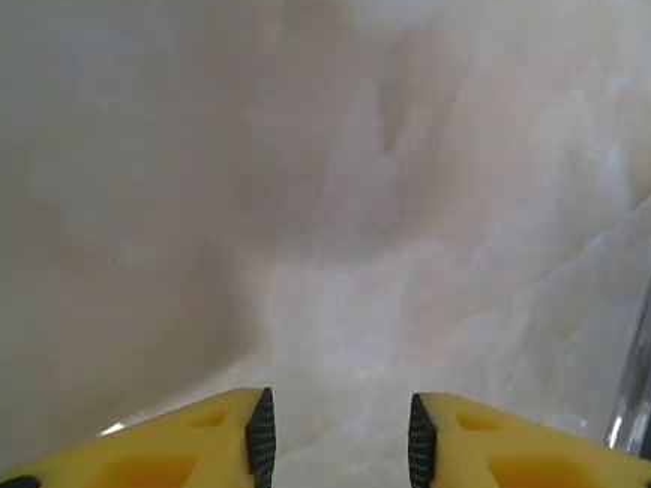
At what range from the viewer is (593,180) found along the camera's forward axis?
0.486 ft

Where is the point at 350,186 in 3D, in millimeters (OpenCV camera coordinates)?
(5, -10, 105)

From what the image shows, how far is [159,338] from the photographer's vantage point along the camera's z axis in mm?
95

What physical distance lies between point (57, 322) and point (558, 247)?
0.117 meters

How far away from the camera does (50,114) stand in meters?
0.075

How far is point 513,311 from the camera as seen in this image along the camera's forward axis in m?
0.148

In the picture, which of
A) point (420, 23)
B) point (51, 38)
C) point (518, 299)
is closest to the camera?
point (51, 38)

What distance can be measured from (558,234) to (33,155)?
0.121 m

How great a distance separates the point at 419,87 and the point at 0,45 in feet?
0.221

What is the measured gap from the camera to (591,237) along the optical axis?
6.16 inches

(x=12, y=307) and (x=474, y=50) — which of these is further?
(x=474, y=50)

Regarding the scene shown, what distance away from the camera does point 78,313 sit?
86mm

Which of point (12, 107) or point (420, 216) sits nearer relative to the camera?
point (12, 107)

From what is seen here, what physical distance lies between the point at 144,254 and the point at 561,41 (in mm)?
97

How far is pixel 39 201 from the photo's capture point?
78 mm

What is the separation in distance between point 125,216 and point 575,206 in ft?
0.365

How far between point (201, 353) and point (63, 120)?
4.4cm

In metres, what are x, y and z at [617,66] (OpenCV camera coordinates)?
(0.071, -0.043, 0.138)

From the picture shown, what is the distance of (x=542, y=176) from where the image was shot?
0.136m

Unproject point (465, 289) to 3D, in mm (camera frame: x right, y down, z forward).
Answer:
(32, 10, 134)

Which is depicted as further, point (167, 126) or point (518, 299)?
point (518, 299)

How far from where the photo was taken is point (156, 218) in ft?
0.288

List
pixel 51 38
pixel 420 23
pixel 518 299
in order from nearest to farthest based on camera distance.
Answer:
pixel 51 38
pixel 420 23
pixel 518 299
